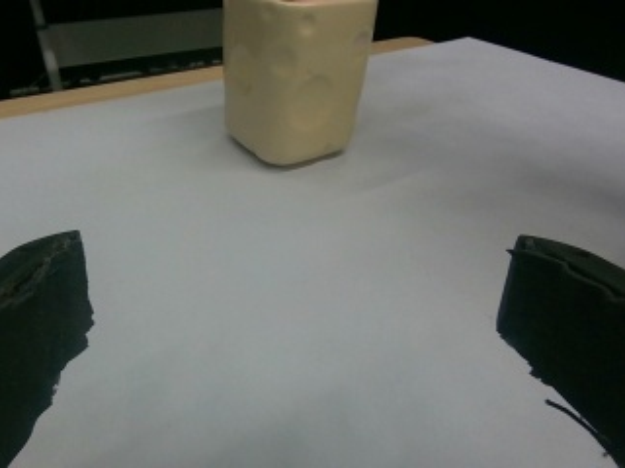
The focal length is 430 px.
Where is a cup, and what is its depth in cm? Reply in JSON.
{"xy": [297, 78], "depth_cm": 26.5}
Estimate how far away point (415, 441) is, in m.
0.161
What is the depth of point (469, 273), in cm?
23.4
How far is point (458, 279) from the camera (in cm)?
23.0
